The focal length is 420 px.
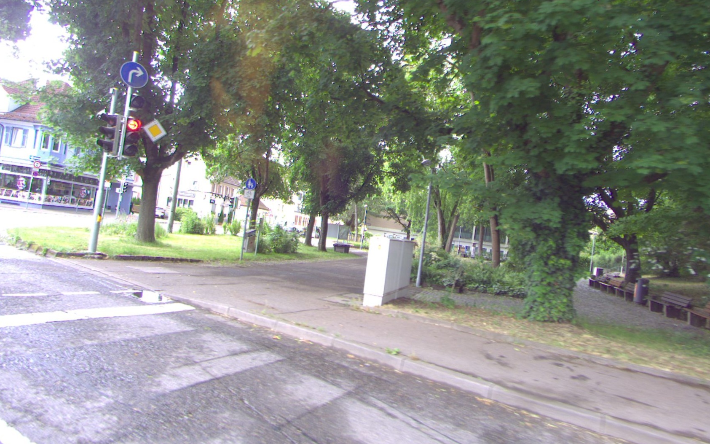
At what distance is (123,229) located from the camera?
2001 cm

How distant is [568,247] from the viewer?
7274mm

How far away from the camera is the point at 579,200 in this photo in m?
7.93

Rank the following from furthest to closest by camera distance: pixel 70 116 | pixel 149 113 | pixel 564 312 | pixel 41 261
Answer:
pixel 149 113 → pixel 70 116 → pixel 41 261 → pixel 564 312

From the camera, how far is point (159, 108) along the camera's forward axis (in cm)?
1442

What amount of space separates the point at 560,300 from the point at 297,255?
48.2ft

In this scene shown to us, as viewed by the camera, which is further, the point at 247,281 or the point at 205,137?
the point at 205,137

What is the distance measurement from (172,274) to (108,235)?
11446 mm

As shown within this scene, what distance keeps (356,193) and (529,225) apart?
63.4 feet

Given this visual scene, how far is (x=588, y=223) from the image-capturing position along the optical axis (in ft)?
25.0

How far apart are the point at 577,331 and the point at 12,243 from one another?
13.7m

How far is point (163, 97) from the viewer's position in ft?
46.4

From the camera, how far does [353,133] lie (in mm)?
13542

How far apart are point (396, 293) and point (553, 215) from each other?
11.5 feet

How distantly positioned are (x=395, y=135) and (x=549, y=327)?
503cm

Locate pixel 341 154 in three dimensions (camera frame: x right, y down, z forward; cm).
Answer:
(-66, -340, 2184)

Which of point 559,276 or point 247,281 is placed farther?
point 247,281

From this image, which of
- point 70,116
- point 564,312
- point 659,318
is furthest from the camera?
point 70,116

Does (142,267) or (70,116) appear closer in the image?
(142,267)

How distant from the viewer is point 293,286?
10.3m

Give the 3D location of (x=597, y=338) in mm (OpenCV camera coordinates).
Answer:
(4291, 1979, 7127)

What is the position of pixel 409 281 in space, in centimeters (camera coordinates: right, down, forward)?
(134, 140, 1003)

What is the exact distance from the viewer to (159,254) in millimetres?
12765
